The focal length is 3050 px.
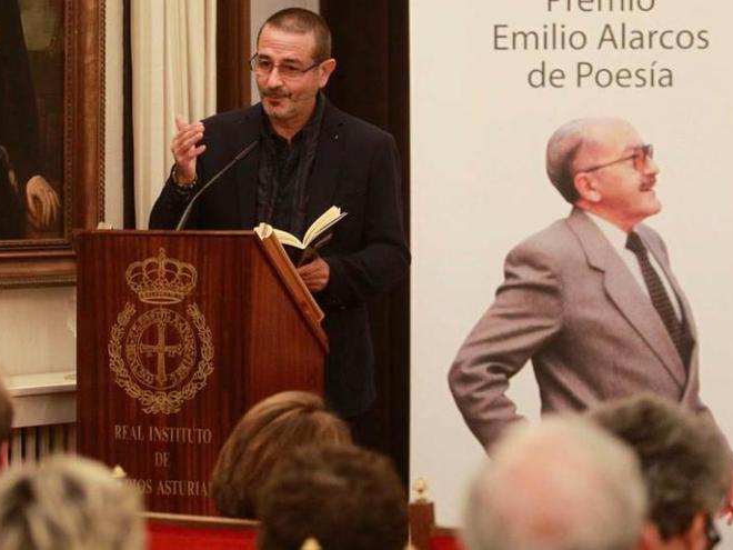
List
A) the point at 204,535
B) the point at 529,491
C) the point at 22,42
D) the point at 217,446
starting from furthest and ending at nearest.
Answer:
the point at 22,42, the point at 217,446, the point at 204,535, the point at 529,491

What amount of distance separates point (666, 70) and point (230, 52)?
2.98 metres

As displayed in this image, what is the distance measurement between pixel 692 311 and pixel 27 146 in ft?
8.85

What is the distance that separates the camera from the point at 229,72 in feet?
38.7

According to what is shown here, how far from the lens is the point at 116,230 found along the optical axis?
838cm

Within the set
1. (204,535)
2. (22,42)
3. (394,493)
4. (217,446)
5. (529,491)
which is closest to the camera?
(529,491)

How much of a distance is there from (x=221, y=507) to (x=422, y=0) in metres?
4.39

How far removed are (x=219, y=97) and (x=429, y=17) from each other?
8.31 feet

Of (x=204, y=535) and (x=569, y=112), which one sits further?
(x=569, y=112)

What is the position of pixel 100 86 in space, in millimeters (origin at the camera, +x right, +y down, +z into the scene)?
(-963, -684, 11041)

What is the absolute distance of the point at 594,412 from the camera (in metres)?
3.97

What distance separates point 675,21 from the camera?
917 cm

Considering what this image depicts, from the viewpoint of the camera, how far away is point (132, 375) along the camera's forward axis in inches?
329

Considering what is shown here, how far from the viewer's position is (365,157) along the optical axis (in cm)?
919

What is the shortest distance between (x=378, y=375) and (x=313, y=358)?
15.6 feet

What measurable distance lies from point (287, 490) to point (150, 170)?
771cm

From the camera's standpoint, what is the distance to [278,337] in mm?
8245

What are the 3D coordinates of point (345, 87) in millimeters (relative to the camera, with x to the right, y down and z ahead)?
(-88, -805, 13078)

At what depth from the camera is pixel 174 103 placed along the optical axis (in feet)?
37.3

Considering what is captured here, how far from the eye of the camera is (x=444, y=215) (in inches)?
374

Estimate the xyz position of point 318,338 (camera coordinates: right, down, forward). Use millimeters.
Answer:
(-133, 174, 8374)

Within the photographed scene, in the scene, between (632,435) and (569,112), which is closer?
(632,435)
